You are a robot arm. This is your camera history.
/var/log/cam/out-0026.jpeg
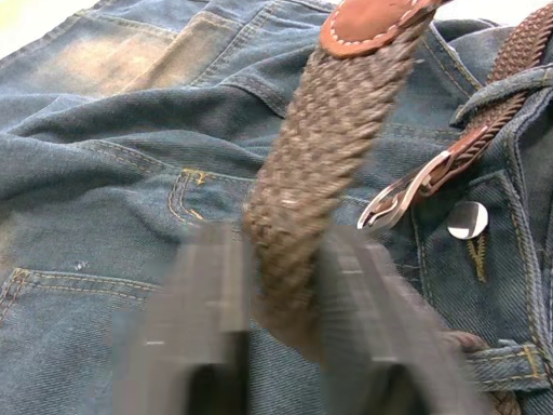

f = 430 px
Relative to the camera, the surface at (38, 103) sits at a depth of 344 mm.
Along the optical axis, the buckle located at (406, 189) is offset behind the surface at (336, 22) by 66 mm.
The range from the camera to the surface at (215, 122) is 292 mm.
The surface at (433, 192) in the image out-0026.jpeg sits 191 mm from the camera.
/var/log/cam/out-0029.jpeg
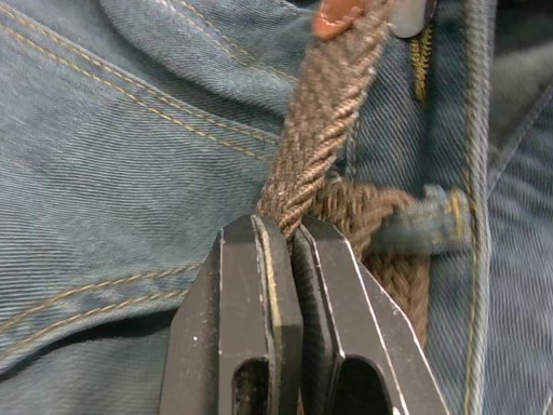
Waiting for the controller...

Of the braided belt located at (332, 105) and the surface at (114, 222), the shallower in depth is the braided belt located at (332, 105).
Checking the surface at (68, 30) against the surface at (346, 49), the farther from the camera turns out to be the surface at (68, 30).
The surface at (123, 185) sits 133 mm from the camera.
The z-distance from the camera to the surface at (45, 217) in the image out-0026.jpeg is 261 mm.
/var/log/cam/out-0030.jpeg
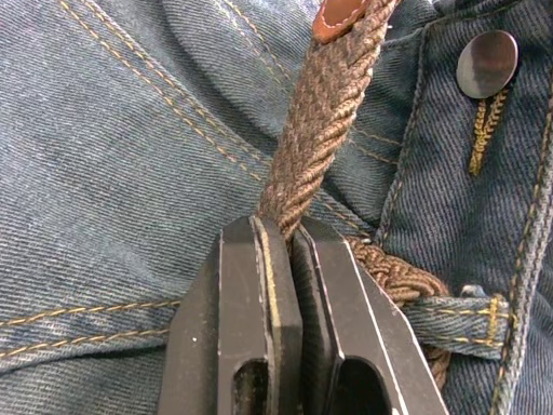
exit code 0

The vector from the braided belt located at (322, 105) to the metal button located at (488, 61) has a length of 55 mm.
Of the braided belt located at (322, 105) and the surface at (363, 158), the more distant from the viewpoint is the surface at (363, 158).
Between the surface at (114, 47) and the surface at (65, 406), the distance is 102 mm.
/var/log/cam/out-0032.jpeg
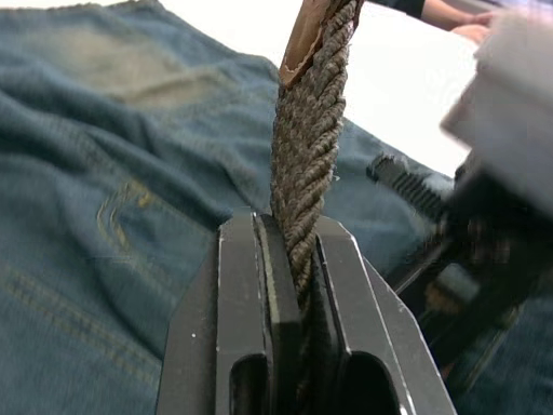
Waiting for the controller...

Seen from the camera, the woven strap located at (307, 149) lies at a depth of 80 mm.
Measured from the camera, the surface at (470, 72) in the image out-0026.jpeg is 273 mm away.
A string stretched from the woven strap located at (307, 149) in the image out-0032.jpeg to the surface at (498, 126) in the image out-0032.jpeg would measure 53 mm.
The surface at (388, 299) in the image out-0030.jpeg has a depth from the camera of 66 mm.
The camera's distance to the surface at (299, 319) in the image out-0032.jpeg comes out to 63 mm.
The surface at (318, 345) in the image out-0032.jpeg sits 63 mm from the camera.
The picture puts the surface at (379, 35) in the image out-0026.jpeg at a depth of 116 mm.
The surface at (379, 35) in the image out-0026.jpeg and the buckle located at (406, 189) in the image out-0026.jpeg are 92 mm apart.
